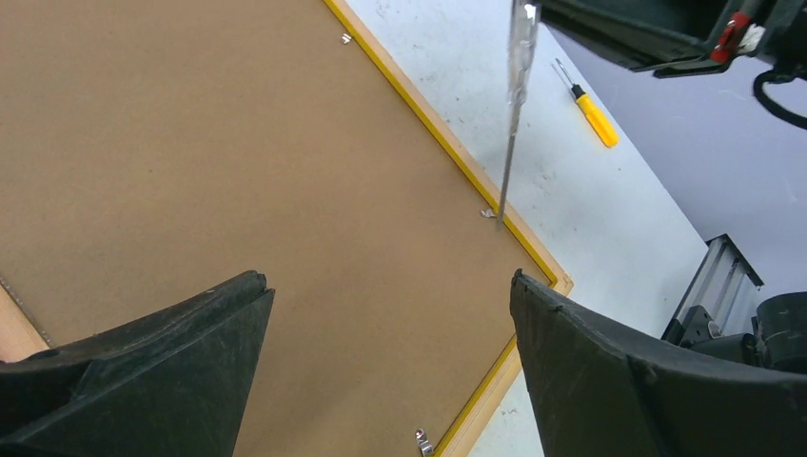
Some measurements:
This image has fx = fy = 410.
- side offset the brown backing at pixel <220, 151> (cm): 11.5 to the left
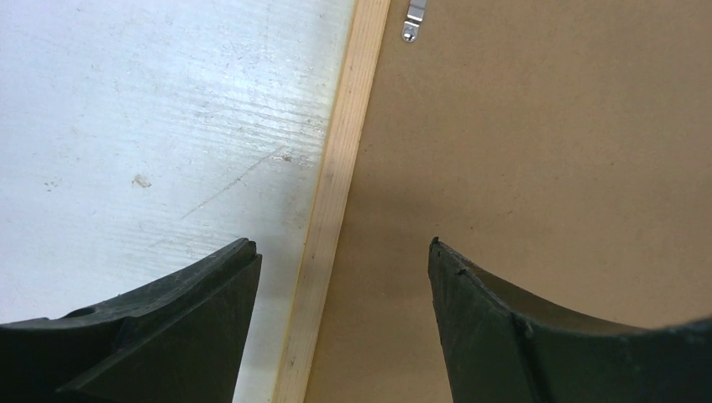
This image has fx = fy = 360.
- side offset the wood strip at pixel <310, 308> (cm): 1.8 to the left
